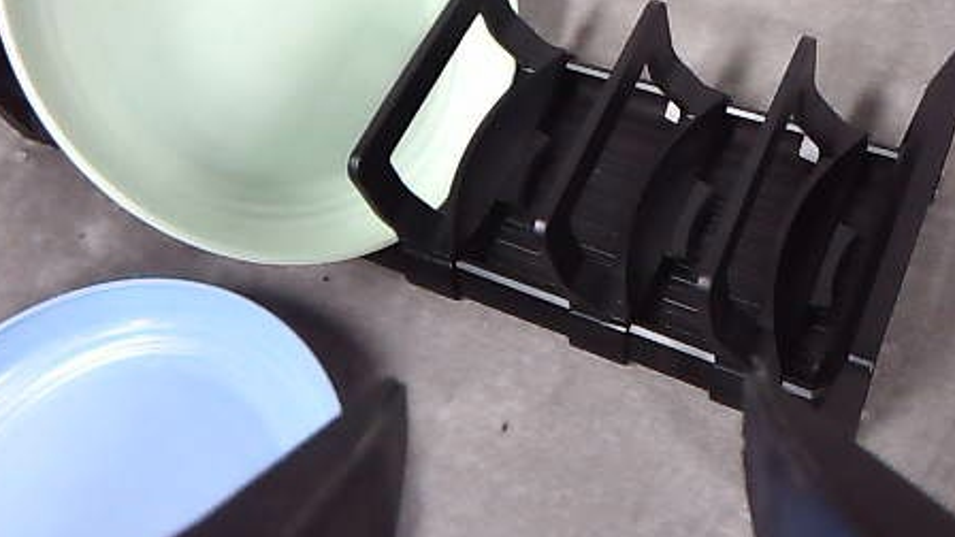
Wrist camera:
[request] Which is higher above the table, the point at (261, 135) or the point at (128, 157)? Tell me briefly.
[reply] The point at (128, 157) is higher.
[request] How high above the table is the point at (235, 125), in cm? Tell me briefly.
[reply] It's 6.8 centimetres up.
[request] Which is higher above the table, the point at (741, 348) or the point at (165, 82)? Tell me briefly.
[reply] It's the point at (165, 82).
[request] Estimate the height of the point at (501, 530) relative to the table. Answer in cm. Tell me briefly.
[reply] It's 0.0 centimetres up.
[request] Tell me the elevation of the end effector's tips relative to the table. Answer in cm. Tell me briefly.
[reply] I'd estimate 22.2 centimetres.
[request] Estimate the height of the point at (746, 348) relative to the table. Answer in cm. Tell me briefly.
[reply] Its height is 2.8 centimetres.
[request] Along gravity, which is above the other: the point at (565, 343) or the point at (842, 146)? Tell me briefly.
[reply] The point at (842, 146) is higher.
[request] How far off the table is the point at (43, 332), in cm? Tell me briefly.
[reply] Its height is 2.1 centimetres.
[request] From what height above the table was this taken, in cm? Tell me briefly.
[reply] The camera is at 34.2 centimetres.
